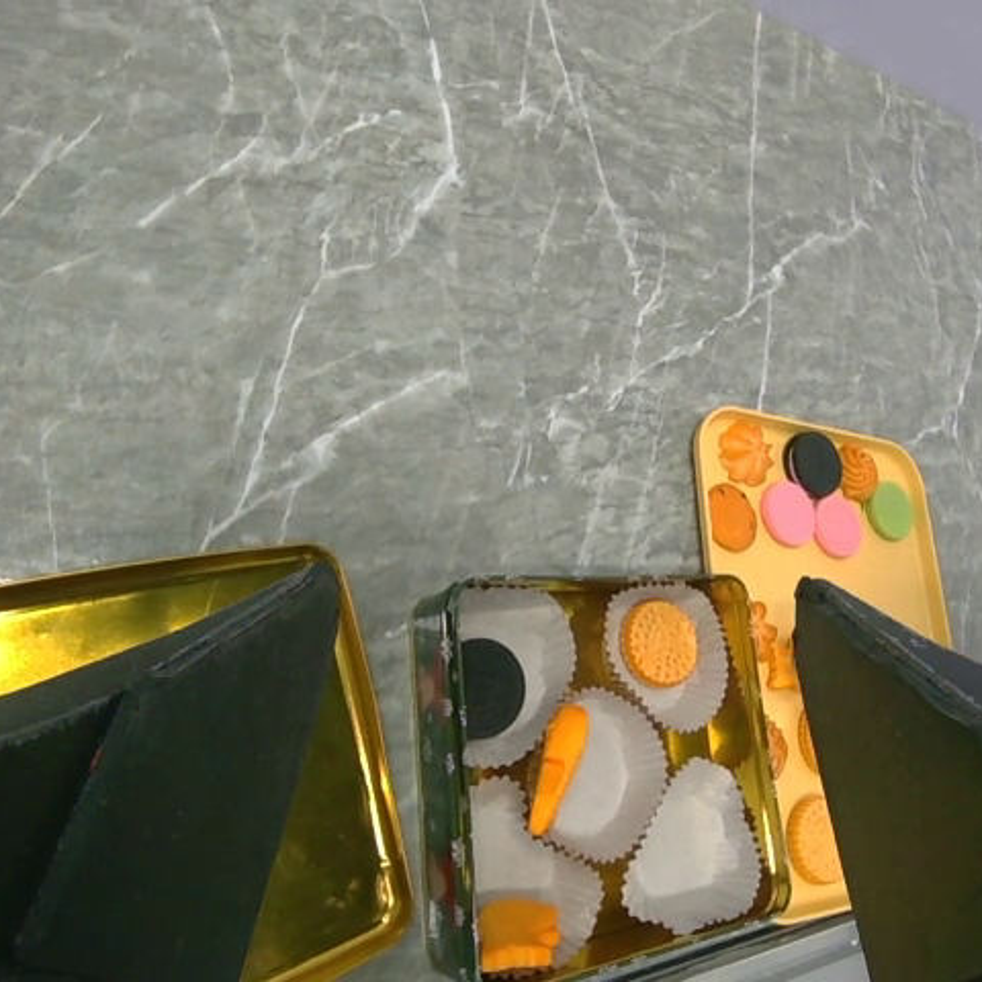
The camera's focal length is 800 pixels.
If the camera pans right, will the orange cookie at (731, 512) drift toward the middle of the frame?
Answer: yes
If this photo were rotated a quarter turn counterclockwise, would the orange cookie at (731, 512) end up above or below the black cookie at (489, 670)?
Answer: above
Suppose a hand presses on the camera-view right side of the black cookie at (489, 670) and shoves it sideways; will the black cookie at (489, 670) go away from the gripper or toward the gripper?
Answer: away from the gripper
